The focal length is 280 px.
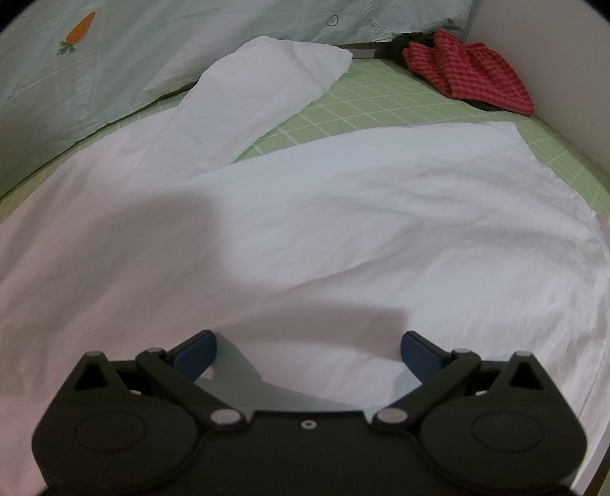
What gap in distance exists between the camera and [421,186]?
22.8 cm

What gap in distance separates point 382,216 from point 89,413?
0.662 ft

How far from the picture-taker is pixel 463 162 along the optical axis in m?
0.257

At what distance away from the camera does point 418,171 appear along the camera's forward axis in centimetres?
23.9

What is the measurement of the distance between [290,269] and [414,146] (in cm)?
18.1

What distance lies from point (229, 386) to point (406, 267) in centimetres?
12.6

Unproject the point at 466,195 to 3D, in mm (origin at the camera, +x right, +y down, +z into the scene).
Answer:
(139, -58, 222)

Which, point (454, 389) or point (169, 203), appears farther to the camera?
point (169, 203)

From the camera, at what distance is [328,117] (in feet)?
1.178

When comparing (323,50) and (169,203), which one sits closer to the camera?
(169,203)

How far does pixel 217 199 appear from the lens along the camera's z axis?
0.208 meters

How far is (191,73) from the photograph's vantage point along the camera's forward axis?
328 millimetres

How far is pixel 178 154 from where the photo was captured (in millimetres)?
258

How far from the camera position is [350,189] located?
0.725 ft

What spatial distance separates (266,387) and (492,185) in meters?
0.263

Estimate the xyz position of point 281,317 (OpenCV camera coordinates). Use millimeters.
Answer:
(-16, 32, 159)

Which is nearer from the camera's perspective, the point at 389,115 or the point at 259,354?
the point at 259,354

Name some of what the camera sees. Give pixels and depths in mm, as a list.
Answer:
- green sheet [400, 102]: 399 mm
- pillow [190, 30]: 268 mm
